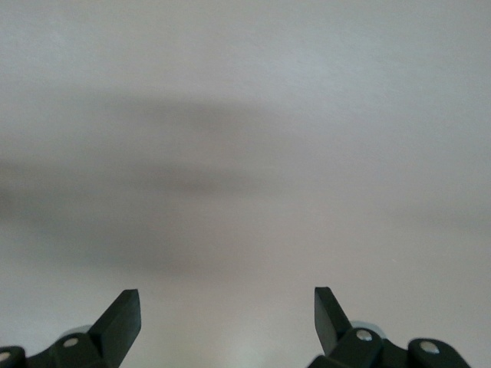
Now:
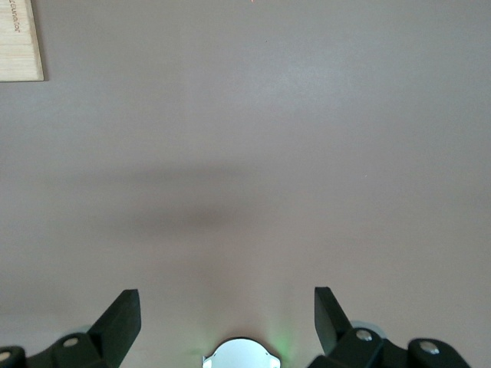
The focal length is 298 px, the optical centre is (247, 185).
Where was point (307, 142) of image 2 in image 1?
[325, 207]
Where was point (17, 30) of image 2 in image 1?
out of view
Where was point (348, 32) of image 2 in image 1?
[417, 71]
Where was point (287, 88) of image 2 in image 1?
[313, 132]
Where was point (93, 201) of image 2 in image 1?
[33, 229]
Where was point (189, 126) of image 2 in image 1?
[170, 159]
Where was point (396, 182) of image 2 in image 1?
[428, 275]
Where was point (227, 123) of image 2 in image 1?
[223, 164]
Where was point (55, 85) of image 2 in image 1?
out of view
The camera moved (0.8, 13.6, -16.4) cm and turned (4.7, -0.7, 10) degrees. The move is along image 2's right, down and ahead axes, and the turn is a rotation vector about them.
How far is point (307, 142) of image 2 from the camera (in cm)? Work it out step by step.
Same point in image 1: (325, 207)
Lens distortion: small
With the camera's turn undone = (325, 207) rotated by (-4.7, 0.7, -10) degrees = (334, 217)
Parallax in y = 217 − 142 = 75 px
Pixels from centre = 217 − 185 = 32 px
Depth = (focal length × move down − pixels from centre × move ahead) ÷ parallax = (298 × 13.6 − 32 × (-16.4)) ÷ 75 = (4052.8 − (-524.8)) ÷ 75 = 4577.6 ÷ 75 = 61.0 cm
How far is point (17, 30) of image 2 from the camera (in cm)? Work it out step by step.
Same point in image 1: out of view, so can't triangulate
Estimated depth ≈ 55.6 cm
